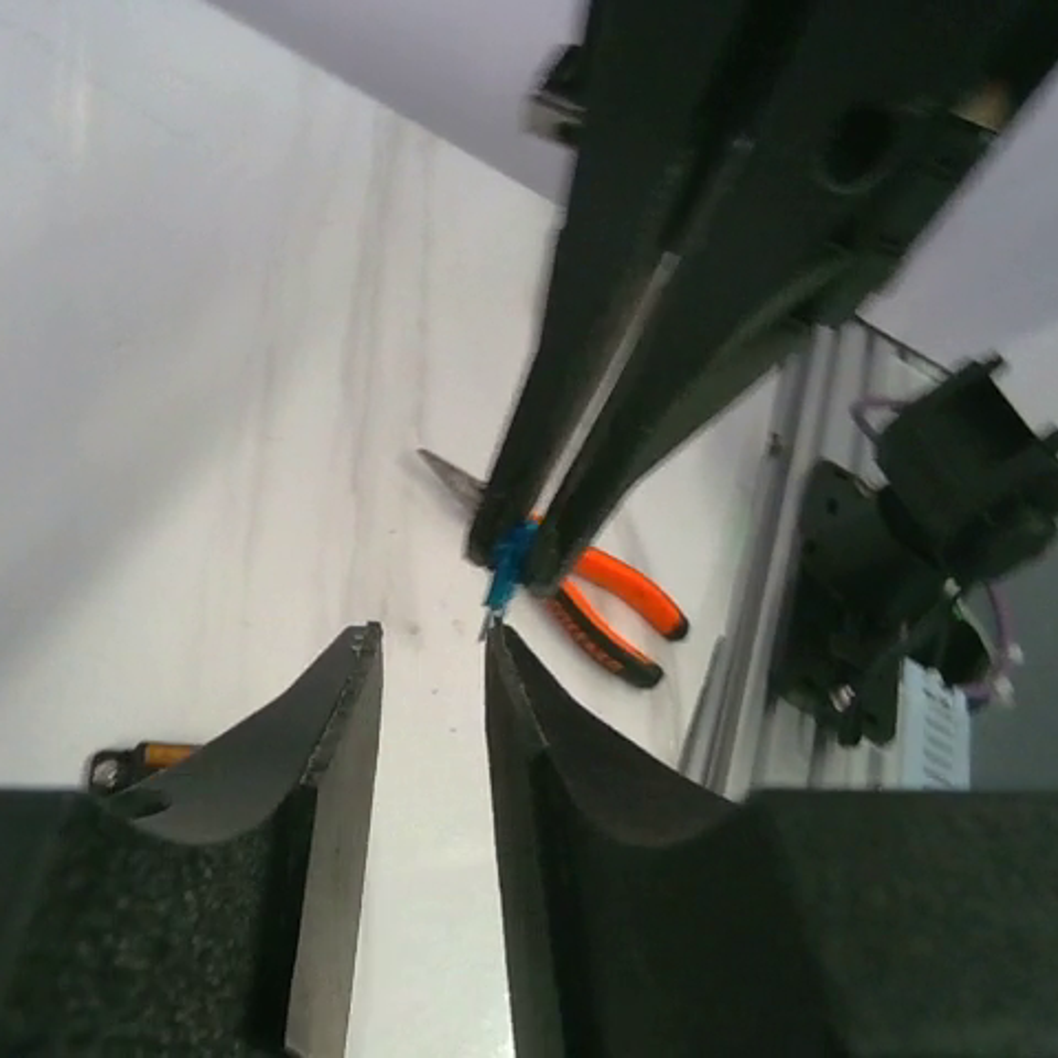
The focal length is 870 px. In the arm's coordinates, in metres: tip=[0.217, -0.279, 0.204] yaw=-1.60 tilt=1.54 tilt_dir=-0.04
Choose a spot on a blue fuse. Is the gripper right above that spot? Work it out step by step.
Blue fuse: at (508, 556)
Spot straight below the gripper: (219, 913)
Offset right in the image ≈ 0.012 m
Offset up in the image ≈ 0.005 m
Image right, in the arm's axes = (cos(yaw), sin(yaw)) = (cos(-1.60), sin(-1.60)) = (-0.029, -1.000)
Image up, in the arm's axes = (-sin(yaw), cos(yaw)) = (1.000, -0.029)
Move = offset right · image right + offset up · image up = 0.012 · (-0.029, -1.000) + 0.005 · (1.000, -0.029) = (0.005, -0.012) m
New position = tip + move = (0.217, -0.279) + (0.005, -0.012) = (0.222, -0.291) m
Distance to move = √(0.005² + (-0.012)²) = 0.013 m
Lined up (within 0.02 m)? 0.013 < 0.02, so yes
